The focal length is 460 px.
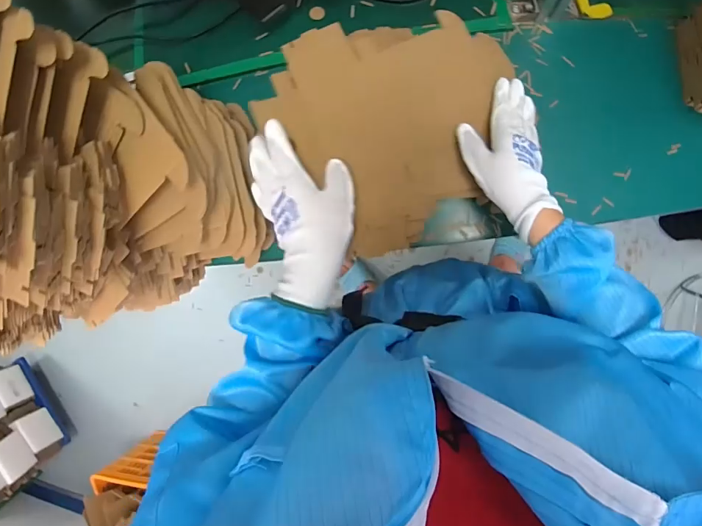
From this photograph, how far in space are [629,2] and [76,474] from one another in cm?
262.4

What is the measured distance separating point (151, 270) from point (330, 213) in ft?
0.803

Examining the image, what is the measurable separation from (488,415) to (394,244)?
0.333m

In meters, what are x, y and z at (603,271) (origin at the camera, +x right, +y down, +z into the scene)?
(0.224, 0.015, 0.359)

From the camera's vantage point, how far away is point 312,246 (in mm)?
396

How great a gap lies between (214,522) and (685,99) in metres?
0.760

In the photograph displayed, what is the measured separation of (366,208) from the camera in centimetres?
51.1

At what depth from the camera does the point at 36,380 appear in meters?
1.674

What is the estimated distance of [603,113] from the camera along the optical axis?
1.824 ft

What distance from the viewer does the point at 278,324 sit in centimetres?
37.7

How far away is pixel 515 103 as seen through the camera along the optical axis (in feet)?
1.506

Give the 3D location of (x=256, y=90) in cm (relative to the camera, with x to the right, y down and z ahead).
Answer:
(-14.1, -25.8, 63.7)

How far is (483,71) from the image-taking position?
19.32 inches

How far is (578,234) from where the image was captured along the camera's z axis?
0.381 metres

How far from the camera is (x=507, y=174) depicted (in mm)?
419

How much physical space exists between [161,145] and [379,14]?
394 mm

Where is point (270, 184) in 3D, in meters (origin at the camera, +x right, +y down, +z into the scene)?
(-0.078, -0.077, 0.434)
